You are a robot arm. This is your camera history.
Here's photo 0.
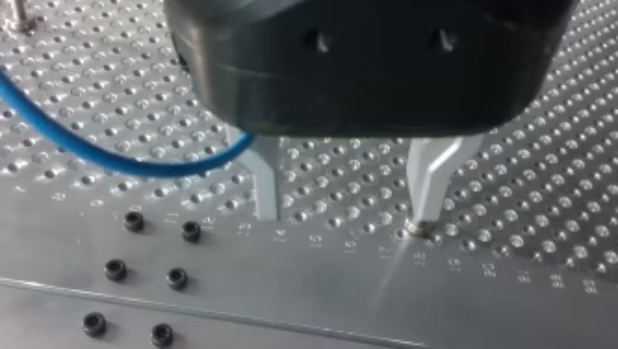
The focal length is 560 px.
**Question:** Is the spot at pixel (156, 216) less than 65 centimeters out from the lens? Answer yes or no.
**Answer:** Yes.

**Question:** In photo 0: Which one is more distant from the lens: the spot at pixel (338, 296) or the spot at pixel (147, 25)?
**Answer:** Of the spot at pixel (338, 296) and the spot at pixel (147, 25), the one sitting further away is the spot at pixel (147, 25).

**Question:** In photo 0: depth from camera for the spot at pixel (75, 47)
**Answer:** From where the picture was taken, the spot at pixel (75, 47) is about 39.2 centimeters away.

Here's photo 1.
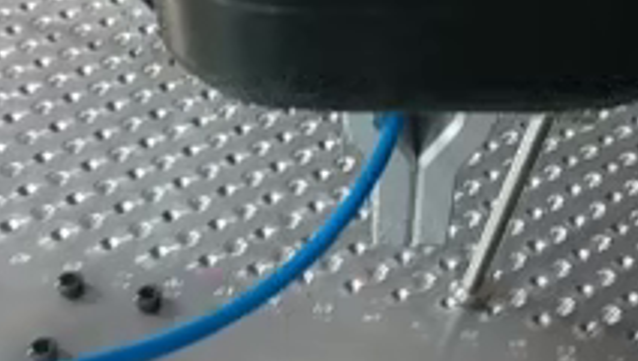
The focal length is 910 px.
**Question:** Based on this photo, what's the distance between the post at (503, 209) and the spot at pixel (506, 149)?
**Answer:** Straight-line distance, the post at (503, 209) to the spot at pixel (506, 149): 11.0 centimeters.

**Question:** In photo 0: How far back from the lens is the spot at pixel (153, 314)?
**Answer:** The spot at pixel (153, 314) appears at a camera distance of 26.8 centimeters.

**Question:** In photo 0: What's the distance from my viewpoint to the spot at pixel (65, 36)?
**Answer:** From where the picture was taken, the spot at pixel (65, 36) is about 39.8 centimeters away.

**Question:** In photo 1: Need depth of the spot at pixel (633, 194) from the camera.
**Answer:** The distance from the camera to the spot at pixel (633, 194) is 43.9 centimeters.

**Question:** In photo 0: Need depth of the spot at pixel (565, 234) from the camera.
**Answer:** The camera sees the spot at pixel (565, 234) at a depth of 35.3 centimeters.

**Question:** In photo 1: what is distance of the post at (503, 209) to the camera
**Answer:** The estimated depth of the post at (503, 209) from the camera is 34.5 centimeters.

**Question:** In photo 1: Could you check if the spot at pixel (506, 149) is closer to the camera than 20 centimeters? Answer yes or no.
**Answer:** No.

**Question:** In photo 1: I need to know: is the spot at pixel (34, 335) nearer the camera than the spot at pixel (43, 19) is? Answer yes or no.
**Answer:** Yes.

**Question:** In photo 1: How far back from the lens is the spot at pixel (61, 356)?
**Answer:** From the lens, the spot at pixel (61, 356) is about 33.7 centimeters away.

